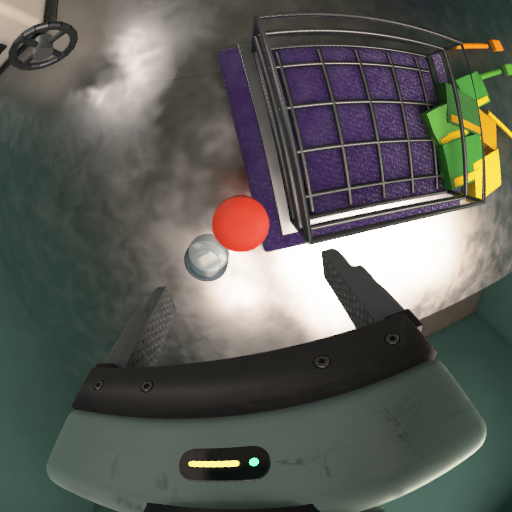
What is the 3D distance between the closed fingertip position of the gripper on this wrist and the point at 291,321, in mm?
378

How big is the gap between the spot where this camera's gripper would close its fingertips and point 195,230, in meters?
0.28

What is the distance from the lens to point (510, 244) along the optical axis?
1.516 feet

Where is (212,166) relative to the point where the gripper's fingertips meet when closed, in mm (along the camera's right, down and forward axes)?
(-65, -166, 216)

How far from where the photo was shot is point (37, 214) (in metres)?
0.37

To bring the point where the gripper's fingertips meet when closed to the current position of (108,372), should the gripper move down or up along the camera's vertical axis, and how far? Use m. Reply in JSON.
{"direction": "down", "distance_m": 0.023}

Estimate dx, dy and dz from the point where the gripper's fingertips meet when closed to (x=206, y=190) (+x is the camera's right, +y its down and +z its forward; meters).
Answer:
(-0.077, -0.129, 0.231)

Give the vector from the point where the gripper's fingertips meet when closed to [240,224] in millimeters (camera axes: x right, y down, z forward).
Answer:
(-11, -54, 123)

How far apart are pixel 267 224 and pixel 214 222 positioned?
6.4 cm

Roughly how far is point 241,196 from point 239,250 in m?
0.07

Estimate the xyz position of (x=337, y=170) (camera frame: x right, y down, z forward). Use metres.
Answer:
(0.138, -0.145, 0.363)

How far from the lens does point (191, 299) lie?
0.46 m

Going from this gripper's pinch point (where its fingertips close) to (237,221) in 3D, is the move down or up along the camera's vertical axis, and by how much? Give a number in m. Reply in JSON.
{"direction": "up", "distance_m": 0.058}

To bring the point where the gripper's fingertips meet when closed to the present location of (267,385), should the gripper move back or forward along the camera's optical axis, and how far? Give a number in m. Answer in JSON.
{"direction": "back", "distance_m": 0.100}

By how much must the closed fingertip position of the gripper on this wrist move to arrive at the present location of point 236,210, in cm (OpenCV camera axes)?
(-1.5, -7.0, 11.7)

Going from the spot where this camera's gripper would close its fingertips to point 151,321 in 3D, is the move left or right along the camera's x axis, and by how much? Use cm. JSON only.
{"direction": "left", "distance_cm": 5.1}

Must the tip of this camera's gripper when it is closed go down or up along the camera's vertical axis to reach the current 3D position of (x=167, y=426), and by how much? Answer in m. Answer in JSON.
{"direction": "down", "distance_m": 0.024}

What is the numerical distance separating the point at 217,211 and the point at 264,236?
65 millimetres

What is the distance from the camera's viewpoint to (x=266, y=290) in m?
0.46

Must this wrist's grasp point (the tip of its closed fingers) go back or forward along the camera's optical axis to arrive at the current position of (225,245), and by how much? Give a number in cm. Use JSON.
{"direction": "forward", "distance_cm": 13.7}
